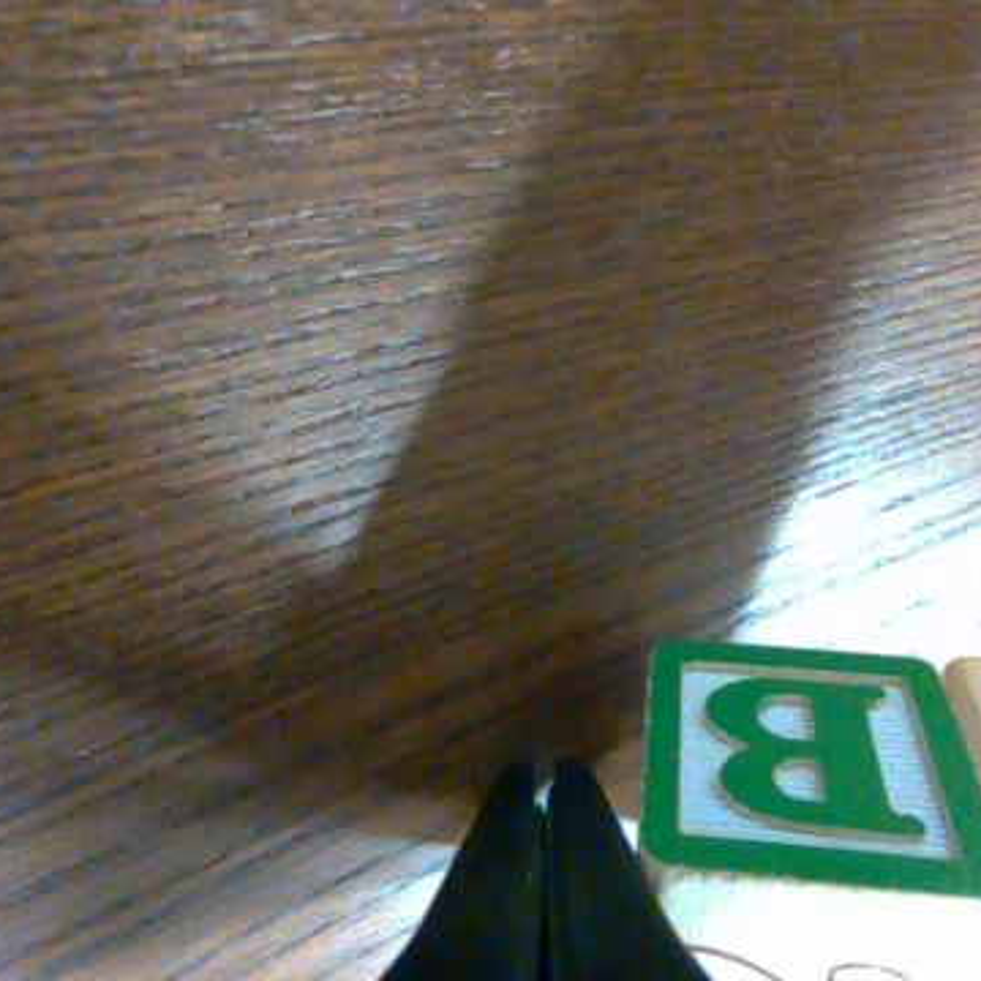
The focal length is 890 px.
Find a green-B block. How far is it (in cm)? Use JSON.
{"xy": [810, 777], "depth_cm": 7.8}
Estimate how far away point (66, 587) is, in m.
0.063
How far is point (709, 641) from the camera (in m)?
0.095
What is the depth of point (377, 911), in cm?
9.2
